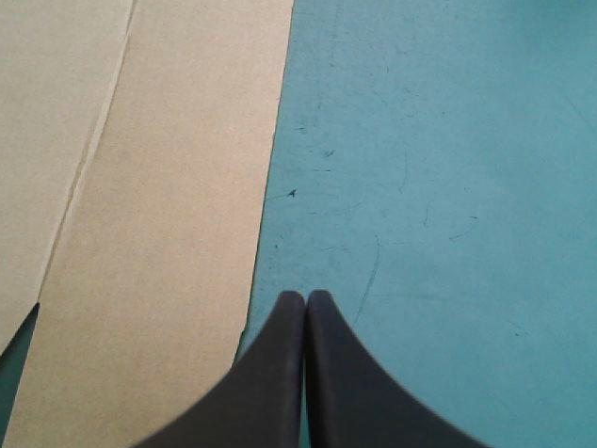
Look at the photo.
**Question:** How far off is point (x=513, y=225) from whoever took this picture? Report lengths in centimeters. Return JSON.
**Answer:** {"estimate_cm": 26.0}

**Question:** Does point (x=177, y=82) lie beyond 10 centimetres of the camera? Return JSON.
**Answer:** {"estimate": true}

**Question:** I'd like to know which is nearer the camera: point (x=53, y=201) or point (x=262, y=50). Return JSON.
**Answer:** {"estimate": "point (x=53, y=201)"}

